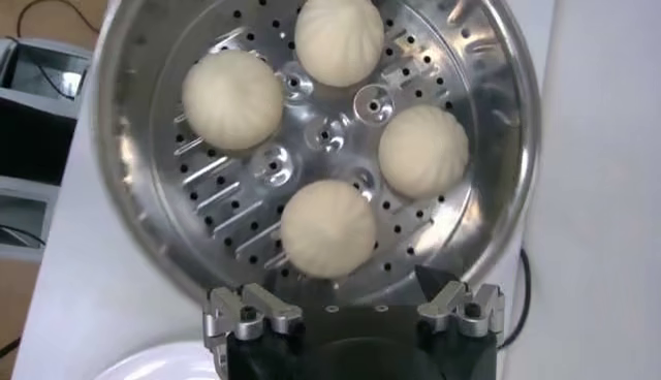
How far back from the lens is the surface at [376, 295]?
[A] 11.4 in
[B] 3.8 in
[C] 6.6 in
[A] 11.4 in
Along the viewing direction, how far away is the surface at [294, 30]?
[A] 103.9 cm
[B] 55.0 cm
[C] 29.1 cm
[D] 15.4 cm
[C] 29.1 cm
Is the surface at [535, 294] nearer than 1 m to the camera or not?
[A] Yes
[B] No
[A] Yes
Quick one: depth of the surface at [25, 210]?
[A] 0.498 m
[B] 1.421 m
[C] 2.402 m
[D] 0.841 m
[D] 0.841 m
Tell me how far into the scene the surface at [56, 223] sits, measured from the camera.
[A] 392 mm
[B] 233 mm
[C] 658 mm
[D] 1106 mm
[A] 392 mm
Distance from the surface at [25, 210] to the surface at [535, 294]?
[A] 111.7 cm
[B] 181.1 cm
[A] 111.7 cm
